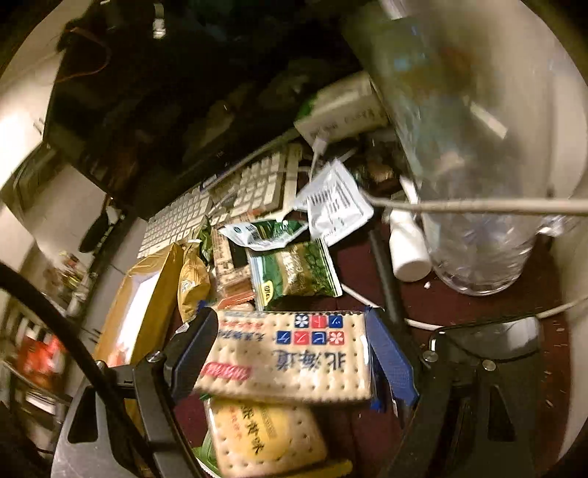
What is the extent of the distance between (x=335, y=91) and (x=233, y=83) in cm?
13.1

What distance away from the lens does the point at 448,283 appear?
0.380ft

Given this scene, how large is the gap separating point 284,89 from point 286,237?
0.632 ft

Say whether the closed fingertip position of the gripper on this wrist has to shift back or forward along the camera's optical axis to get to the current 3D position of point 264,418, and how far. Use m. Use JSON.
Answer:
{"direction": "back", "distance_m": 0.024}

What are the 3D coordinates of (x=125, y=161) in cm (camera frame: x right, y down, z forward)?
(-33.3, -17.5, 33.8)

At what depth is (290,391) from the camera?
0.10m

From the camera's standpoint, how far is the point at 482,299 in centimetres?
9.9

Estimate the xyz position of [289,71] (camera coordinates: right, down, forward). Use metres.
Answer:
(-0.002, -0.210, 0.207)

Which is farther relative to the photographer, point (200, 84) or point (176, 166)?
point (176, 166)

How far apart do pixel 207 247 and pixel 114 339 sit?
33.0 cm

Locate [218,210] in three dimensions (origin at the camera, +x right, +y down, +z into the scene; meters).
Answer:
(-0.098, -0.053, 0.292)

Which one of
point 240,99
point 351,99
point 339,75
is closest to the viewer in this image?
point 351,99

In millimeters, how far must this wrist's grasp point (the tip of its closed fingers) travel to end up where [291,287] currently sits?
32

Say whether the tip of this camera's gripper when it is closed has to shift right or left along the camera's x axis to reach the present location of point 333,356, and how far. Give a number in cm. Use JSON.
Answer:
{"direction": "right", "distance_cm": 2.2}

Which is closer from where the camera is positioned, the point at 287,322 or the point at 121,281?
the point at 287,322

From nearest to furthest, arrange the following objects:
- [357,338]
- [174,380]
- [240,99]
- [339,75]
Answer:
[174,380]
[357,338]
[339,75]
[240,99]

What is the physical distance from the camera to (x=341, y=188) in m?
0.19

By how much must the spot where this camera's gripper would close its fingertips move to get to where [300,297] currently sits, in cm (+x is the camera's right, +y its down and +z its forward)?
(0.5, 0.0, 4.1)

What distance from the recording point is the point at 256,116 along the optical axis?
0.881 ft

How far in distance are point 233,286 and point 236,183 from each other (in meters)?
0.17

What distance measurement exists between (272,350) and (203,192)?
25.1 cm

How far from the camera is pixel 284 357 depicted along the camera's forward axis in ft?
0.38

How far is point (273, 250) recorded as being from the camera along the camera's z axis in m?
0.18

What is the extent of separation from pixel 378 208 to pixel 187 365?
175 mm

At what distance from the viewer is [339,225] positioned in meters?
0.18

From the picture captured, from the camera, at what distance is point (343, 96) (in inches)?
6.82
